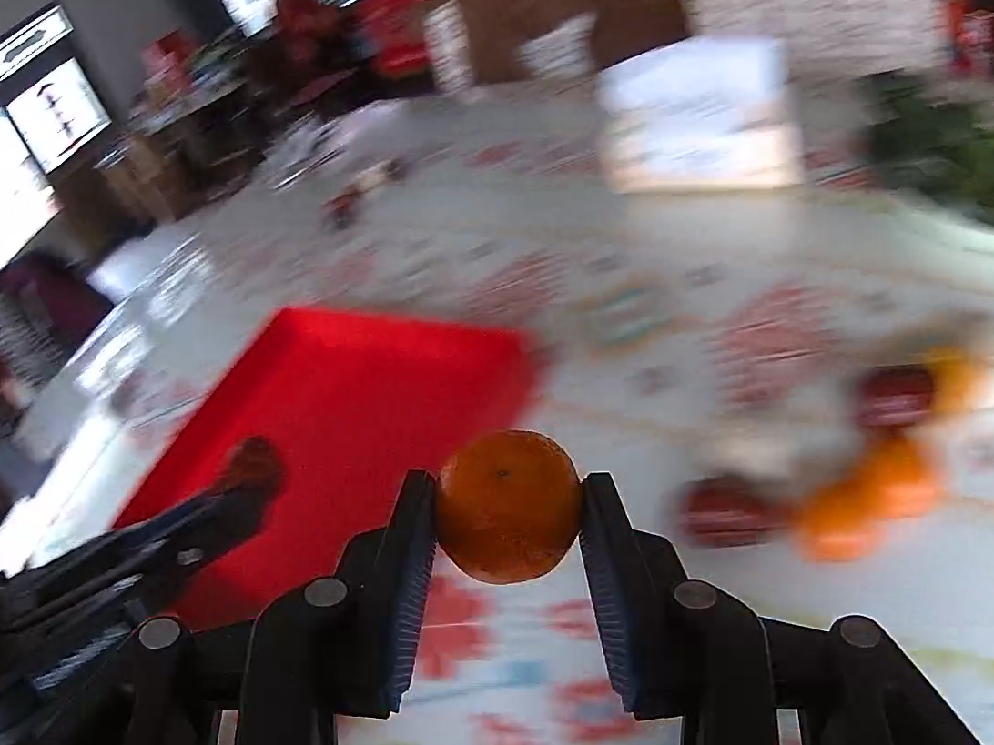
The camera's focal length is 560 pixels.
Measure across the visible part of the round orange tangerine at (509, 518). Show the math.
Actual span ≈ 3.3 cm
Endpoints: (509, 430), (509, 582)
Span in pixels = 582 − 430 = 152 px
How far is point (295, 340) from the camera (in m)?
0.44
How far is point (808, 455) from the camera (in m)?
0.23
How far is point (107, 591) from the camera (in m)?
0.12
